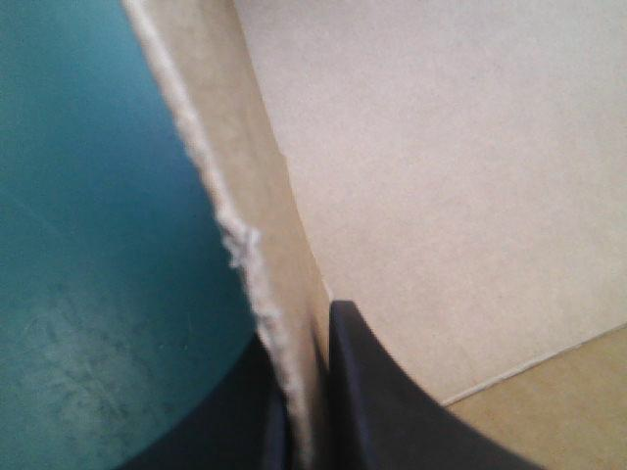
Q: Give me the range from the camera to the desk at <93, 246>. Measure in centimeters.
A: About 19.1 centimeters.
Q: distance from camera to the spot at <127, 386>? Measure in centimeters.
A: About 19.7 centimeters.
Q: camera to the spot at <202, 334> distance pls
Measure in centimeters.
A: About 19.7 centimeters.
Q: depth of the spot at <161, 296>
Measure in centimeters.
A: About 19.5 centimeters.
Q: How far from the spot at <71, 49> is the spot at <202, 334>? Measure in centimeters.
A: About 12.1 centimeters.
Q: how far away is the spot at <91, 288> from the camera in this shot
Measure in centimeters.
A: About 19.2 centimeters.
